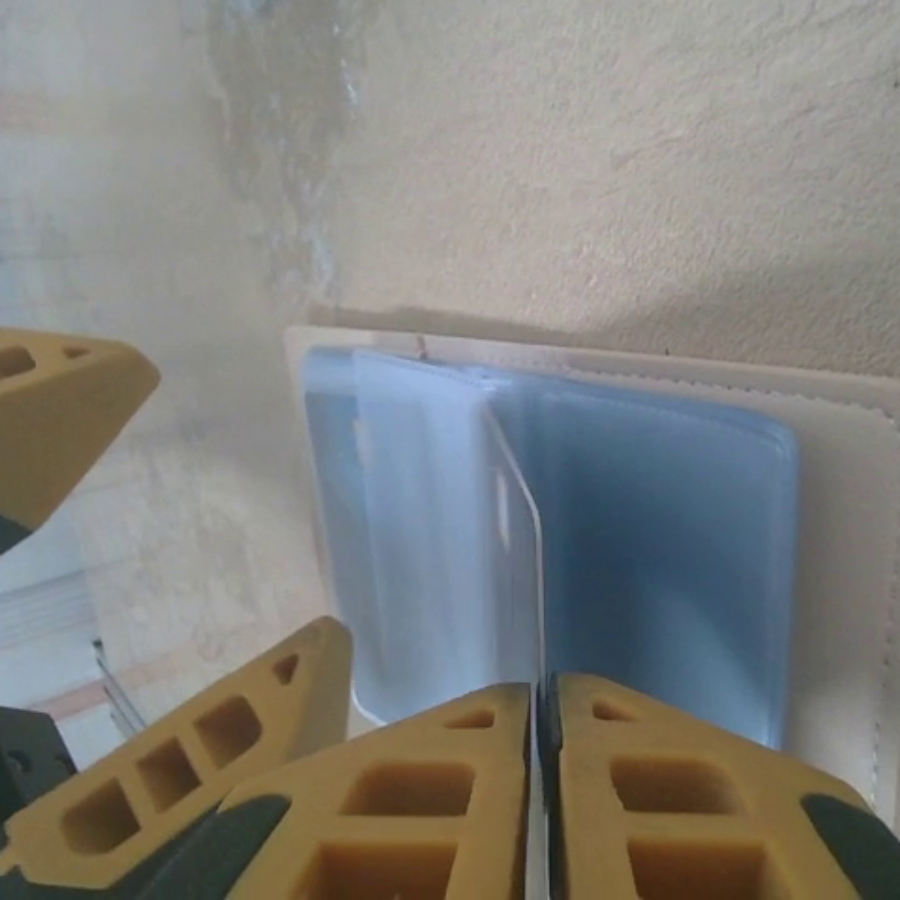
Work out how far left or right the card holder seen at (527, 525) is from the claw. [centimetres]
Something like 0.4cm left.

Is the card holder seen at (527, 525) still farther away than 2cm along the line the tool tip is pointing? (yes/no)
yes

